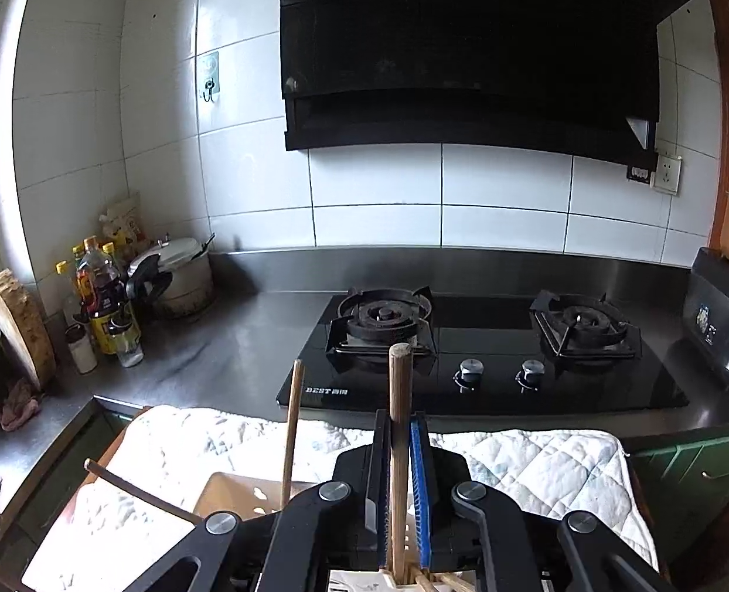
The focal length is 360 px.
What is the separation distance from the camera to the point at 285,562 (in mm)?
52

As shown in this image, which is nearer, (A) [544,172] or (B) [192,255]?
(A) [544,172]

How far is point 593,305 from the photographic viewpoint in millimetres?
700

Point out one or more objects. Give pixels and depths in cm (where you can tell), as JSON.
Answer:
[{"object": "black gas stove", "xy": [478, 354]}, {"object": "pot", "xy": [179, 279], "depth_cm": 84.4}]

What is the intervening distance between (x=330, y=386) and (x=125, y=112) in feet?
3.595

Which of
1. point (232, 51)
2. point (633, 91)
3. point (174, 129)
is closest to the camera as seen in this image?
point (633, 91)

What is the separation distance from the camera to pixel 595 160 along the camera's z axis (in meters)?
0.728

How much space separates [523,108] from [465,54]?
0.574 feet

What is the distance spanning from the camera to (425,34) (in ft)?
2.030

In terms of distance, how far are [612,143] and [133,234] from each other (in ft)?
4.418

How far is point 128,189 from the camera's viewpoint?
3.234ft

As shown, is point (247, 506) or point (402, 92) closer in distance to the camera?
point (247, 506)

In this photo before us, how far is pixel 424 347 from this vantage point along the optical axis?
660 mm

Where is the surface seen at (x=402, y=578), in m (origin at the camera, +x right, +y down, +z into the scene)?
(0.021, 0.177, 0.175)

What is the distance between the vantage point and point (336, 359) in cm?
67.5

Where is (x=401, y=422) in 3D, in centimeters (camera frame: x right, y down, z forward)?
(1.2, 4.2, 11.5)

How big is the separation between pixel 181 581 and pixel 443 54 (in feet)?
2.765

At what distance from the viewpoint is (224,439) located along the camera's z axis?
463 millimetres
